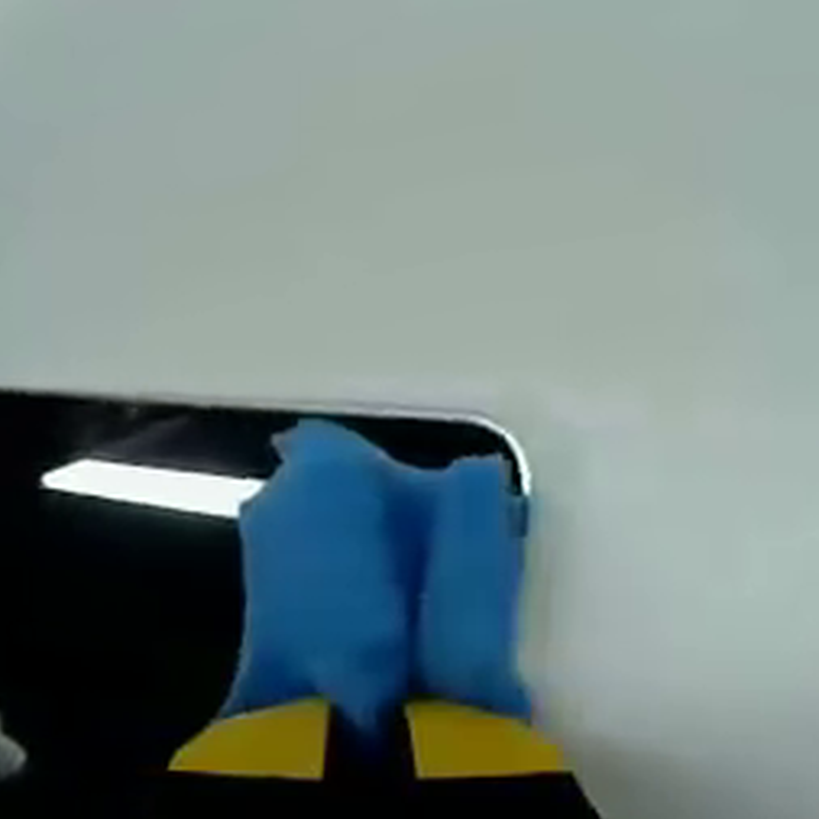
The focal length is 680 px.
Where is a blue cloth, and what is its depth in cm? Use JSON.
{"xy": [380, 568], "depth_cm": 11.2}
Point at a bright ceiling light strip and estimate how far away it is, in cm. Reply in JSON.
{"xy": [114, 480], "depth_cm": 18.1}
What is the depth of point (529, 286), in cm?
15.9
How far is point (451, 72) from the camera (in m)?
0.19
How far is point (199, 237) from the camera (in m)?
0.21
